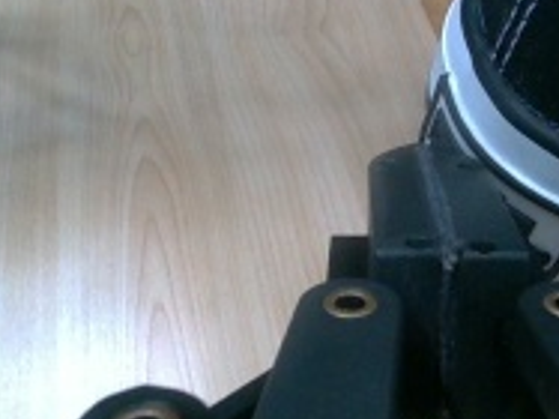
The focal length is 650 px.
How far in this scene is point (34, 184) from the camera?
1.195 feet

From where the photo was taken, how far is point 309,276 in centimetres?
32.5

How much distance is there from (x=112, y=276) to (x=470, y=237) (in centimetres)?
27.3

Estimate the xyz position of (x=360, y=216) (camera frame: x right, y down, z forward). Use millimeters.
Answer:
(44, 4, 343)

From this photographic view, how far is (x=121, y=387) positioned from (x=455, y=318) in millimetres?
250

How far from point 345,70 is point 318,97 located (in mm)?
27

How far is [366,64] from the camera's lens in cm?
40.0

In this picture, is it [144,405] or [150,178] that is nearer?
[144,405]

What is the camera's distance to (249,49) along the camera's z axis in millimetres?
412

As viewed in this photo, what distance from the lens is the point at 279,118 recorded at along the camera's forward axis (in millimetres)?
380

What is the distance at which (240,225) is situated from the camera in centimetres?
34.4

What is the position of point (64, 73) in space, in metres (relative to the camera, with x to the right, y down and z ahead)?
(-0.128, -0.083, 0.407)

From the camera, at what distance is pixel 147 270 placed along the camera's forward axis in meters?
0.333

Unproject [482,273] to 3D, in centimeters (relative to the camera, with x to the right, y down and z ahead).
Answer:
(2.5, 0.8, 7.9)

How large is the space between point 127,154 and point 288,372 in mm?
323

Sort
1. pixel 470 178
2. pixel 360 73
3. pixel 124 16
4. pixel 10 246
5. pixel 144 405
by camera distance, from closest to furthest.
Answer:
pixel 144 405, pixel 470 178, pixel 10 246, pixel 360 73, pixel 124 16

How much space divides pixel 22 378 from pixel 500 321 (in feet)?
0.902

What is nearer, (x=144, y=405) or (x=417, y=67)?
(x=144, y=405)

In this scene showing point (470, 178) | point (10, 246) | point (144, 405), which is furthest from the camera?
point (10, 246)

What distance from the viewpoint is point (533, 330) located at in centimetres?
6.8

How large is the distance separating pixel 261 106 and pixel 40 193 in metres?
0.129

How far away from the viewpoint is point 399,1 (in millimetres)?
430

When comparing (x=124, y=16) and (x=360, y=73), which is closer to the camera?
(x=360, y=73)
